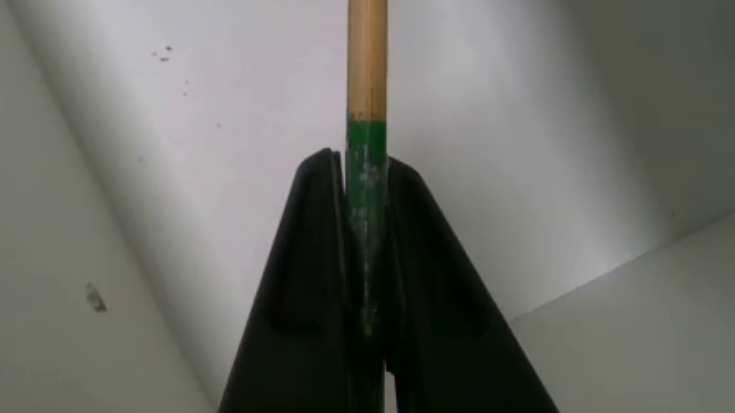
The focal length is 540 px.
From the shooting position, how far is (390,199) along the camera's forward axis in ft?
0.348

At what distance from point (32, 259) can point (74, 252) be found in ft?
0.092

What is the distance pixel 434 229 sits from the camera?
0.327ft

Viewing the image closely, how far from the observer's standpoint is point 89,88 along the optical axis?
236 mm

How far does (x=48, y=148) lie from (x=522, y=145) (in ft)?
0.699

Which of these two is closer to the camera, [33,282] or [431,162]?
[33,282]

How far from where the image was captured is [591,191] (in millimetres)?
272

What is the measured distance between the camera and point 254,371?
0.243 ft

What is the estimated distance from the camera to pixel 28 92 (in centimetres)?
20.7

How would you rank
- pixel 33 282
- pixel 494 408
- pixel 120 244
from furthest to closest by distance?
pixel 120 244, pixel 33 282, pixel 494 408

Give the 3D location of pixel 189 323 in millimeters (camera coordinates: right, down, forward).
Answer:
(-83, 55, 245)

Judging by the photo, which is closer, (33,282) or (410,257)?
(410,257)

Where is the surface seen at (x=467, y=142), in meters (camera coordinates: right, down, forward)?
(0.048, -0.031, 0.265)

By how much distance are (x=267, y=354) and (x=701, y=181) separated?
0.880 feet

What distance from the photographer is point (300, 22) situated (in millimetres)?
248

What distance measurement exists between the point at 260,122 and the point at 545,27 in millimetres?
145

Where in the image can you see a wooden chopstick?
(367,5)

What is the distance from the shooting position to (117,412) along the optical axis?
0.167 meters
